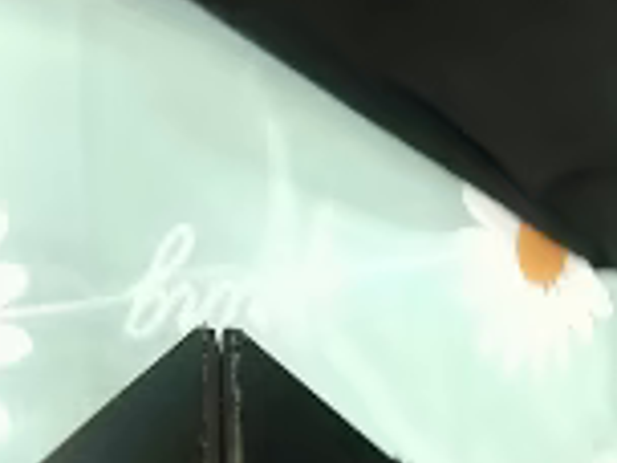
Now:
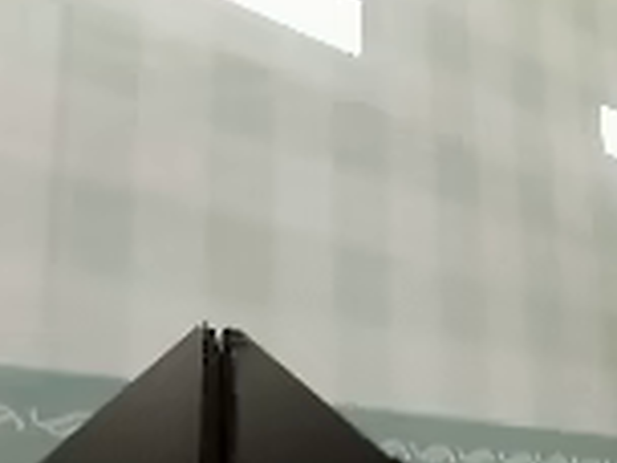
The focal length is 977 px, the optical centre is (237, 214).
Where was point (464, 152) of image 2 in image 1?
out of view
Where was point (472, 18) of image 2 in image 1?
out of view
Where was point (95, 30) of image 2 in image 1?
out of view
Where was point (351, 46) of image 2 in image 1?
out of view
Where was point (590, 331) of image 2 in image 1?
out of view
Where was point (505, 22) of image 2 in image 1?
out of view
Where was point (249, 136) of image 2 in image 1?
out of view
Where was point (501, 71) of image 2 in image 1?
out of view
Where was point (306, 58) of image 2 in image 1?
out of view
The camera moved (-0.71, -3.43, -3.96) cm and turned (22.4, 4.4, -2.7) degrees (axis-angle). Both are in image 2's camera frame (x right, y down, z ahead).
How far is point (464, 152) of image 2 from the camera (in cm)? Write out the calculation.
In image 1: out of view, so can't triangulate
Estimated depth ≈ 55.3 cm
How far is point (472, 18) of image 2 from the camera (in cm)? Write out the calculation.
In image 1: out of view, so can't triangulate
Estimated depth ≈ 58.6 cm
